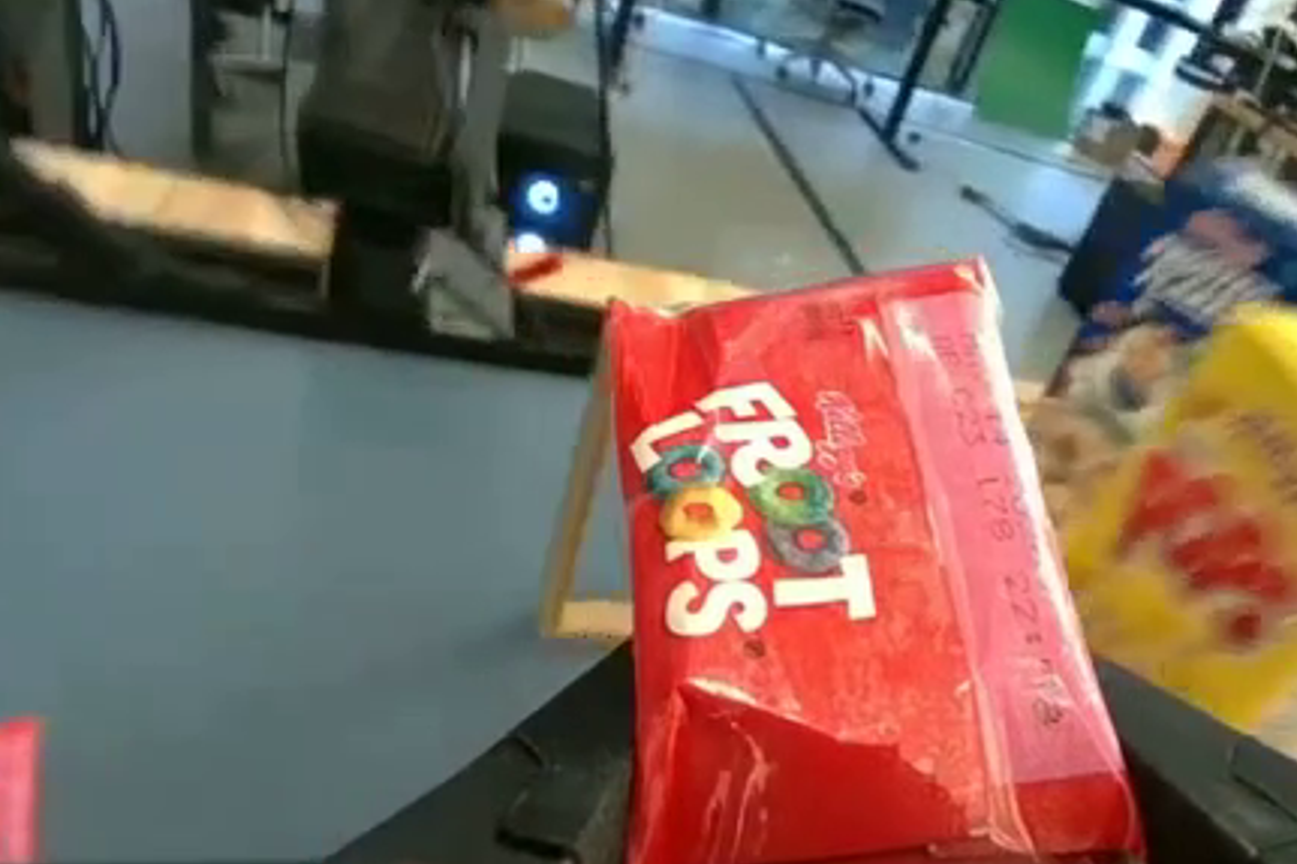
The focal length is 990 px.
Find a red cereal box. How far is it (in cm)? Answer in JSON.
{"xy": [883, 850], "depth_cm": 7.0}
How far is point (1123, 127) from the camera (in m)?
5.288
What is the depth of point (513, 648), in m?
0.461
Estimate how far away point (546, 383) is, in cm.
63.7
